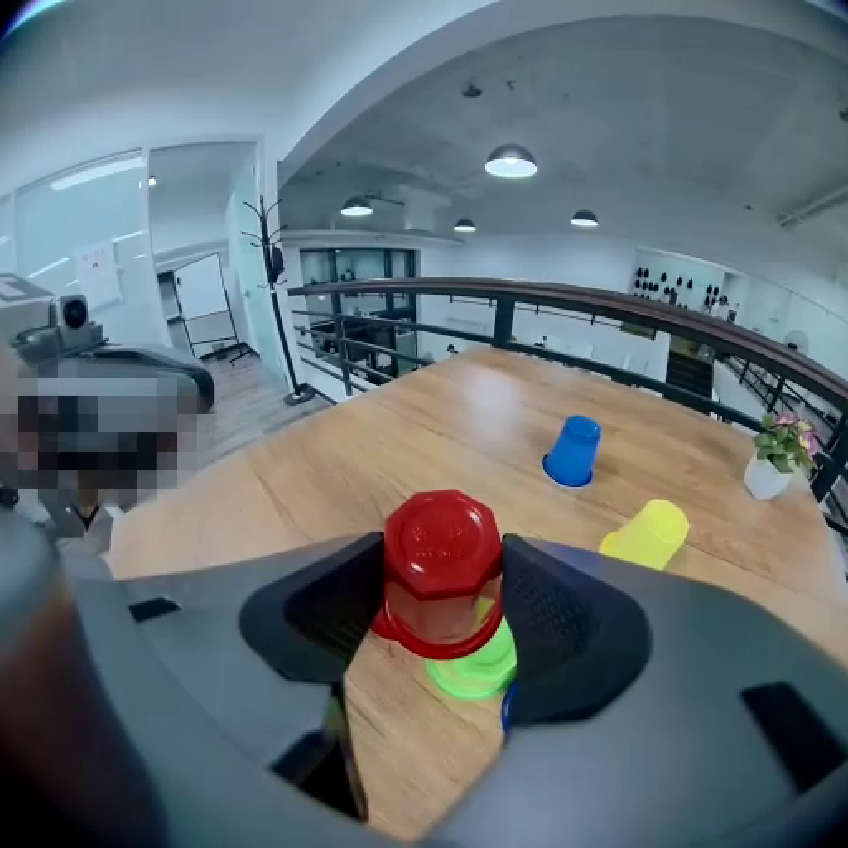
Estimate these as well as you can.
the blue cup seen at 572,451, width
(Unit: centimetres) Return JSON.
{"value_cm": 5.7}

How far does the yellow cup seen at 645,534 sit from the upside-down red cup seen at 439,572 (centimetres)? Return JSON.
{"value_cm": 20.4}

camera to the upside-down red cup seen at 439,572 distance pls
(Unit: centimetres) Return JSON.
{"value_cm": 8.2}

closer to camera: the yellow cup seen at 645,534 or the blue cup seen at 572,451? Return JSON.
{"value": "yellow cup"}

